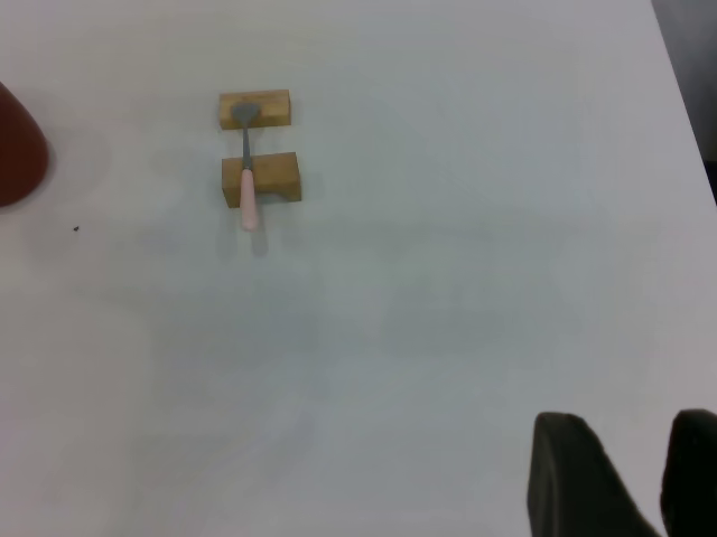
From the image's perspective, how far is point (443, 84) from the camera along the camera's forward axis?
0.65m

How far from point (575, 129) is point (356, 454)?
355 millimetres

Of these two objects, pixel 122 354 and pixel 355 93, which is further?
pixel 355 93

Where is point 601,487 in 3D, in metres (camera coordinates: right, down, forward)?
(0.034, 0.030, 0.095)

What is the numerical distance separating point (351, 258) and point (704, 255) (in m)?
0.29

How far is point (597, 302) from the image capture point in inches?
21.22

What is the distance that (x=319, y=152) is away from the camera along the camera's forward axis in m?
0.61

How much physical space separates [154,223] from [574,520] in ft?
1.75

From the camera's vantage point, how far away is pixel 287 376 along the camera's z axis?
1.678ft

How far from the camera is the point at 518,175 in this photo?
59.8 centimetres

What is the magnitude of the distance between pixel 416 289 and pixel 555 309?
10.9 centimetres

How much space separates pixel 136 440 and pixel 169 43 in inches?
15.52

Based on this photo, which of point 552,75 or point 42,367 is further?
point 552,75

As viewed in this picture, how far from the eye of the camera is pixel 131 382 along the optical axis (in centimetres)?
51.1

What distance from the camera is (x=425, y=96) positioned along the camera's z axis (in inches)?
25.26

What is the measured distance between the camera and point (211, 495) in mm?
472

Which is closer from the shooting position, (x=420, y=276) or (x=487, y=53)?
(x=420, y=276)

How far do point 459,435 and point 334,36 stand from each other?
411 mm

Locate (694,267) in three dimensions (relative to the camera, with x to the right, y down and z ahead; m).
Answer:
(0.274, -0.005, 0.554)

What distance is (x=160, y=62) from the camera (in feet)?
2.18

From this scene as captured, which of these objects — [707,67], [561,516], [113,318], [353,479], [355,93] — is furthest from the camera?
[707,67]

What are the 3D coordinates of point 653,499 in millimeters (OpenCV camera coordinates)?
(205, 154, 468)

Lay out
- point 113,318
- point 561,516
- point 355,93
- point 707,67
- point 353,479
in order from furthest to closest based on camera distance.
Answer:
point 707,67 → point 355,93 → point 113,318 → point 353,479 → point 561,516
